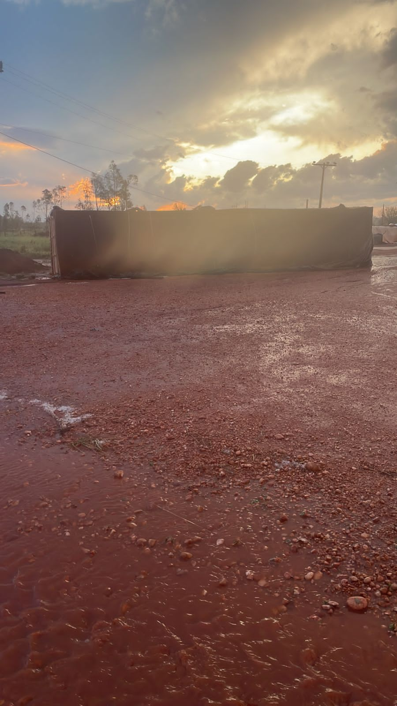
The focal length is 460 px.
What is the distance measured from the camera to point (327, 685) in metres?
1.79

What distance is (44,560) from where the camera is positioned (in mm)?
2455

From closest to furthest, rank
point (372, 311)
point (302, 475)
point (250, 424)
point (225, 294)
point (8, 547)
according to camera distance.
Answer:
1. point (8, 547)
2. point (302, 475)
3. point (250, 424)
4. point (372, 311)
5. point (225, 294)

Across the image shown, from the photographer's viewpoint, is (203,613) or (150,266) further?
(150,266)

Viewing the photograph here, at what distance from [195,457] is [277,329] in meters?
4.53

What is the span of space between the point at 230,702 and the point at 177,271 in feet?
57.7

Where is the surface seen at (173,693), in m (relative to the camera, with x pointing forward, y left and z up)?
(1.77, 0.10, -1.32)

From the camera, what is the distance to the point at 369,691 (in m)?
1.76

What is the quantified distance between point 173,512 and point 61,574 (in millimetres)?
754

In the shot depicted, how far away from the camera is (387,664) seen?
1.86 metres

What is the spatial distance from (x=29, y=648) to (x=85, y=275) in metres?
16.6

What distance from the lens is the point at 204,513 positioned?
9.32ft

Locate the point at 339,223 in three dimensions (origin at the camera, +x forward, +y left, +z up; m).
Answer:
(19.67, -6.07, 5.60)

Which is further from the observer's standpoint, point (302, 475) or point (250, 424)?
point (250, 424)

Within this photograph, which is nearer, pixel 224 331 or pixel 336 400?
pixel 336 400

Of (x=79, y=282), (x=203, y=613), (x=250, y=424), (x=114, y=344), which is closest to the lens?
(x=203, y=613)

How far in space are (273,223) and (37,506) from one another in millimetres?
18026

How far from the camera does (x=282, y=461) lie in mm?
3385

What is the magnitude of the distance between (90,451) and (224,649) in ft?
6.61

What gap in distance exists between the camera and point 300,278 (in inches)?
636

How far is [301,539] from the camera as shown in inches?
101

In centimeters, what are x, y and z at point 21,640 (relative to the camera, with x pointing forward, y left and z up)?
(198, 77, -125)

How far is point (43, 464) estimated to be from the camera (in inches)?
136
